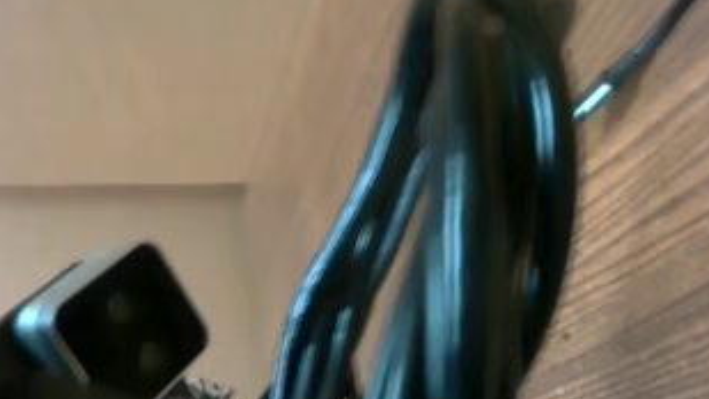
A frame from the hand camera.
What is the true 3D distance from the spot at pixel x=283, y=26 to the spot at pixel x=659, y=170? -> 573 millimeters.
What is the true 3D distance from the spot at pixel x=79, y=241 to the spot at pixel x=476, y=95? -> 1090 millimeters.
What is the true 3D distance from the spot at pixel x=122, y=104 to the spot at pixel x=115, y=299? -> 713 millimeters.
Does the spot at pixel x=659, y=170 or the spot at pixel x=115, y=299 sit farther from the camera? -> The spot at pixel x=659, y=170.
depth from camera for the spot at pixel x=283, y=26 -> 800 millimeters.
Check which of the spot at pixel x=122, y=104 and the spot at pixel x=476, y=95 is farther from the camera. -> The spot at pixel x=122, y=104.
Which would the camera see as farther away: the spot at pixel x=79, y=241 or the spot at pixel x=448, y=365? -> The spot at pixel x=79, y=241.
